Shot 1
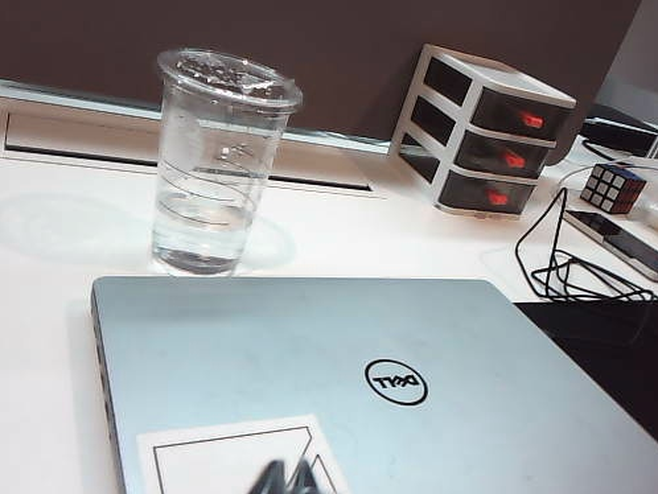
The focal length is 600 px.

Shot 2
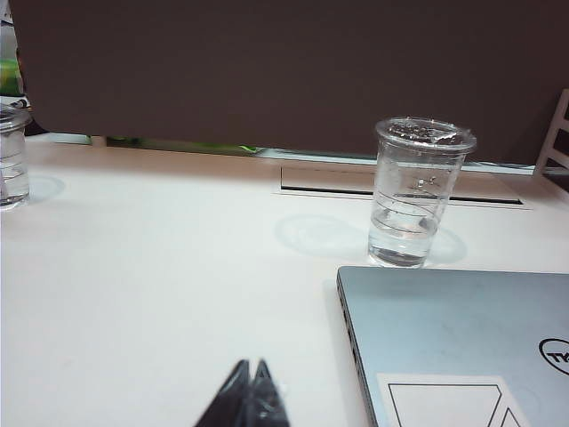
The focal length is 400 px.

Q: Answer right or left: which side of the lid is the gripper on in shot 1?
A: Right.
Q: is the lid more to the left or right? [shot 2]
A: Right.
